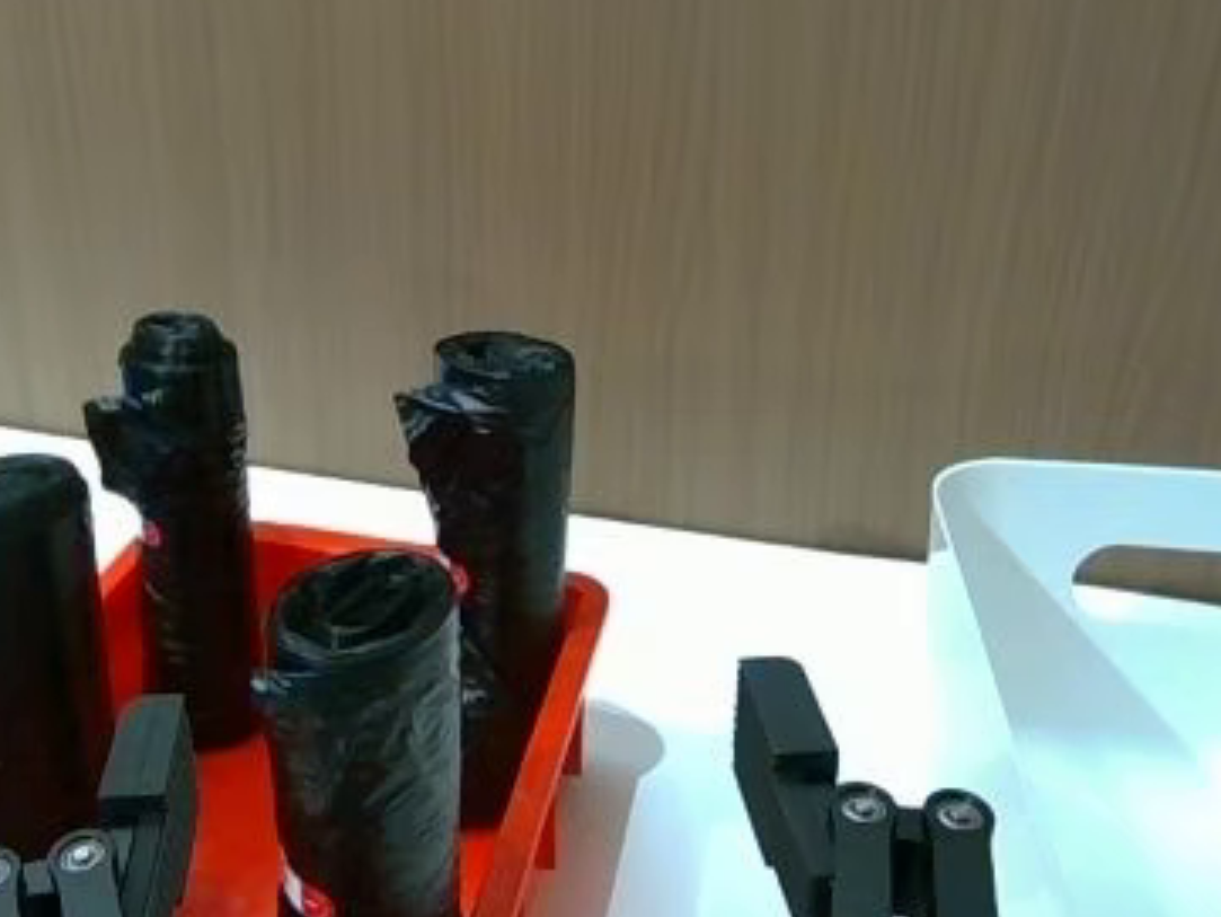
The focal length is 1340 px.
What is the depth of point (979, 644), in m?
0.362
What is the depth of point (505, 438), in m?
0.411
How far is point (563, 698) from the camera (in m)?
0.410
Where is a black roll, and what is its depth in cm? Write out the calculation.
Position in the image: (360, 705)
Edges: (275, 786), (458, 786)
Apparent size = 458 - 275 = 183 px
Real size ≈ 4.2 cm
Depth = focal length · real size / apparent size = 1340 · 4.2 / 183 = 30.8 cm
